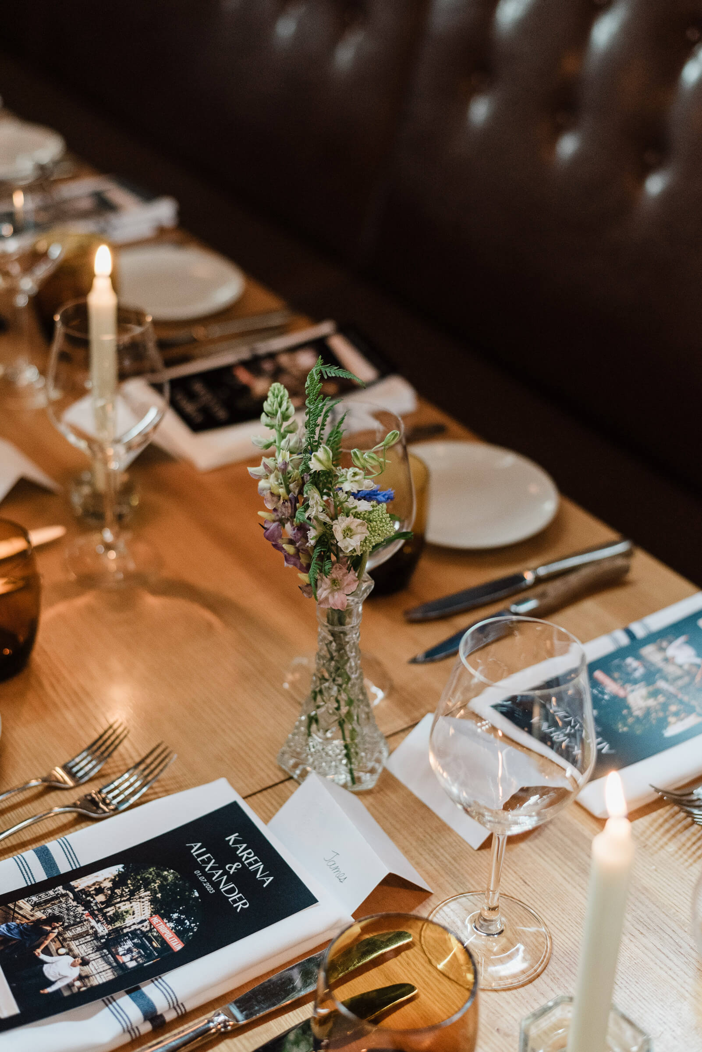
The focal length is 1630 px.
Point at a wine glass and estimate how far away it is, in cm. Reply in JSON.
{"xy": [511, 771], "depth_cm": 87.0}
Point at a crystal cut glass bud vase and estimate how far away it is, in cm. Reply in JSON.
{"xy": [338, 708], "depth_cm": 95.9}
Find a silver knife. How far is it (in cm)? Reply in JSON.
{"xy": [514, 583], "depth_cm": 113.7}
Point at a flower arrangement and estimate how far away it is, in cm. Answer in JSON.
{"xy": [320, 492], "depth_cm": 87.6}
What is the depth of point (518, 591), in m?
1.140
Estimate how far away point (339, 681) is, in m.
0.953
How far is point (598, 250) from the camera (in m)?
1.597
